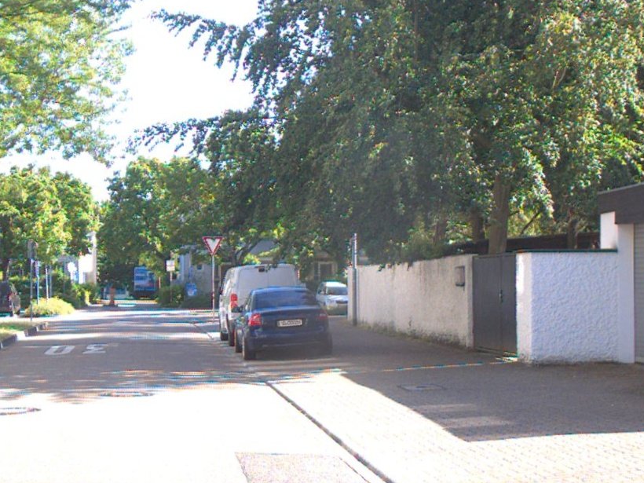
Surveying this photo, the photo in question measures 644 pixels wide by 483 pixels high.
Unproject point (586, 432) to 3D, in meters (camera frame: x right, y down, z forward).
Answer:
(2.54, 1.76, 12.56)

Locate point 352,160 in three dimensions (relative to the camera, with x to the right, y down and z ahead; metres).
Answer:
(0.49, -1.27, 20.98)

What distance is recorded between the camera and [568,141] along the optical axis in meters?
22.5

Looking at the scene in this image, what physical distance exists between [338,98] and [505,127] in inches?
147

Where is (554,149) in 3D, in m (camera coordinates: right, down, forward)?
(4.48, -1.69, 25.26)

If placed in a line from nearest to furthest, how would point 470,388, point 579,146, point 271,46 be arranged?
1. point 470,388
2. point 579,146
3. point 271,46

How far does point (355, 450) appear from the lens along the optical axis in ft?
40.4

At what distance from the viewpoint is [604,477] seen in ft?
32.6

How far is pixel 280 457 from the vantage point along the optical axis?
11538 millimetres

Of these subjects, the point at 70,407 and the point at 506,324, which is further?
the point at 506,324

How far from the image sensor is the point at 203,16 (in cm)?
2395

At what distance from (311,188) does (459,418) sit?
33.5 ft

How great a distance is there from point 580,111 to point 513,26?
22.7 ft

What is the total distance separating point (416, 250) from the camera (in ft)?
102

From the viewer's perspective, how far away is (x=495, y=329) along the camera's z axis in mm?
24207

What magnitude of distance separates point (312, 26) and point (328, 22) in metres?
0.50

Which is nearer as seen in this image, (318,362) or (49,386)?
(49,386)

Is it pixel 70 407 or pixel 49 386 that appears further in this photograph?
pixel 49 386

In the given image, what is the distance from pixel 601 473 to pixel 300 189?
1521cm

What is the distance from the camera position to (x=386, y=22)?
872 inches

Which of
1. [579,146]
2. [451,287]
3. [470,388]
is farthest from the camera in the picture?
[451,287]

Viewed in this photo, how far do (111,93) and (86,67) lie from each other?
1.48 metres

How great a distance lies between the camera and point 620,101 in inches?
945
